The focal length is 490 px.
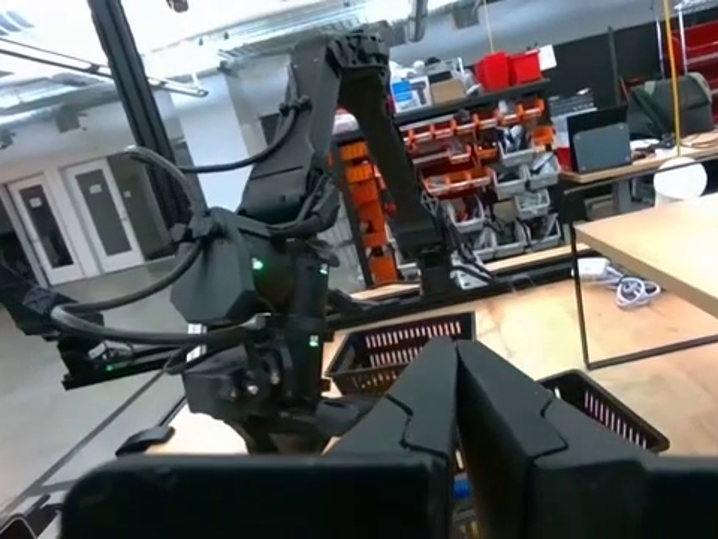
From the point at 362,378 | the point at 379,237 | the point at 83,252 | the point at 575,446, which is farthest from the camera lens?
the point at 83,252

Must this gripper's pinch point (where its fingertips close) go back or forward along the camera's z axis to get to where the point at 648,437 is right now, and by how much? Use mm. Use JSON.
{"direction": "forward", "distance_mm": 171}

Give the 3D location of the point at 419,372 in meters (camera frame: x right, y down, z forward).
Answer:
(0.011, 0.018, 0.084)

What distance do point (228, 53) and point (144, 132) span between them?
163.61 inches

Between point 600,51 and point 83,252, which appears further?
point 83,252

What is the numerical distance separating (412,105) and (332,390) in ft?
6.53

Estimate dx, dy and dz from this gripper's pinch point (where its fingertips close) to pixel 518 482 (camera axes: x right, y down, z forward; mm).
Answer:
(0, 9, -46)

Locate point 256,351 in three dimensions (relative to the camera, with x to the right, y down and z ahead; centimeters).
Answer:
(-7.1, 5.7, 34.8)

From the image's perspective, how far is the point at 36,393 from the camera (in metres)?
3.52

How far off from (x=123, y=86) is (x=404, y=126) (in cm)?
171.6

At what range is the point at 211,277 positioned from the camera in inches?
13.15

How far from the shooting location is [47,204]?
4.65 metres

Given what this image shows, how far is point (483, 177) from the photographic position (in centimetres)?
224.7

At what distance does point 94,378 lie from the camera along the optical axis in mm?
843

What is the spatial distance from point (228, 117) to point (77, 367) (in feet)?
13.42

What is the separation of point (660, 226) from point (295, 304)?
288 mm

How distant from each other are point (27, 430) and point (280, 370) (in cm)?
327.5

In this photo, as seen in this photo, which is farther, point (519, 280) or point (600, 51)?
point (600, 51)

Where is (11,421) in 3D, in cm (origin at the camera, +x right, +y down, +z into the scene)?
(-209.8, 92.4, 312.4)

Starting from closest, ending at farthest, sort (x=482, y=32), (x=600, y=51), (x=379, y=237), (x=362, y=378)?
1. (x=362, y=378)
2. (x=379, y=237)
3. (x=600, y=51)
4. (x=482, y=32)

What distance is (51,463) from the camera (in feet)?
8.04

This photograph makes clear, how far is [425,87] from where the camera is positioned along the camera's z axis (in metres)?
2.23

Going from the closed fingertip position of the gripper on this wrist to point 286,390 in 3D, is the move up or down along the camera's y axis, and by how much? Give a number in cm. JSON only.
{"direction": "down", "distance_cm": 6.7}

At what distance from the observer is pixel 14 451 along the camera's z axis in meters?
2.69

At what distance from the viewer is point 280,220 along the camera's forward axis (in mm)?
395

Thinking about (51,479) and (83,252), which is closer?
(51,479)

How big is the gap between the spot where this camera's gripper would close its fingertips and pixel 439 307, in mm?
646
